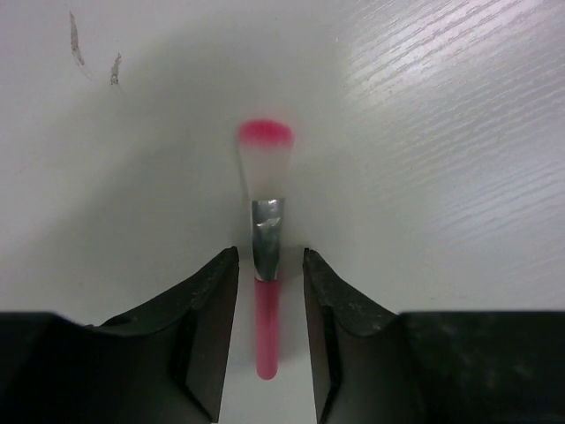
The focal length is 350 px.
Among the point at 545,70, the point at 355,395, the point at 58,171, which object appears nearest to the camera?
the point at 355,395

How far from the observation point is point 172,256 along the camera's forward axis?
15.5 cm

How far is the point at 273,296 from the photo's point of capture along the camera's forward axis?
156 millimetres

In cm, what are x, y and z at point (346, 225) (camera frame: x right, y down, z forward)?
(2.5, 0.5, 14.2)

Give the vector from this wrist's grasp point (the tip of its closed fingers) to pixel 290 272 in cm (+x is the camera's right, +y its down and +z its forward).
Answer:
(0.9, 0.8, 0.3)

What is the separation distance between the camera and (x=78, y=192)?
0.482 feet

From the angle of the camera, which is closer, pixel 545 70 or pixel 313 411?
pixel 545 70

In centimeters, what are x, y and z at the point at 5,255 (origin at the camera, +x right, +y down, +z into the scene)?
(-13.3, 2.1, 16.3)

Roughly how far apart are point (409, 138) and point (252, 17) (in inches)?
2.74

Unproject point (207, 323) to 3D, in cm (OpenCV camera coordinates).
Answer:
(-2.1, 3.0, 9.3)

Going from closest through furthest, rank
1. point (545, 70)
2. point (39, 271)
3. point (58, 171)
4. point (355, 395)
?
point (355, 395) → point (545, 70) → point (58, 171) → point (39, 271)

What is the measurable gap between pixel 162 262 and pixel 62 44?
0.094m

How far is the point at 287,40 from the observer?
0.119 metres

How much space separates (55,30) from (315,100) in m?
0.097

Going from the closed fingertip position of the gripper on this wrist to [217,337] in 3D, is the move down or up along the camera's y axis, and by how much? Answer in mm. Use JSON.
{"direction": "down", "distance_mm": 20}

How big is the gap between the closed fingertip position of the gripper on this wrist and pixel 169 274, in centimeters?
4.9

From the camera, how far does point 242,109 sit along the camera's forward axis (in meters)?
0.129

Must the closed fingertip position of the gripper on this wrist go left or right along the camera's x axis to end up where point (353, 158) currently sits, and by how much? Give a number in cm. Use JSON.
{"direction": "right", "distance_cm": 3.3}

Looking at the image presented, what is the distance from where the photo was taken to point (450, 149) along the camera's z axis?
12.8cm

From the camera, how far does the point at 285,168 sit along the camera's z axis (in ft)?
0.444

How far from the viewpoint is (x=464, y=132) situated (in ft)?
0.410

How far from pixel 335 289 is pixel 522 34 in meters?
0.103

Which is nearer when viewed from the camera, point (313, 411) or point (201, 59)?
point (201, 59)

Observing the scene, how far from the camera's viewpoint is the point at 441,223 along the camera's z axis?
13.9cm

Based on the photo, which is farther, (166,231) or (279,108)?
(166,231)

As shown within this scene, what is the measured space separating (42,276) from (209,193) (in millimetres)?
97

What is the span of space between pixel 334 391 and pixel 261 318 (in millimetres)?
96
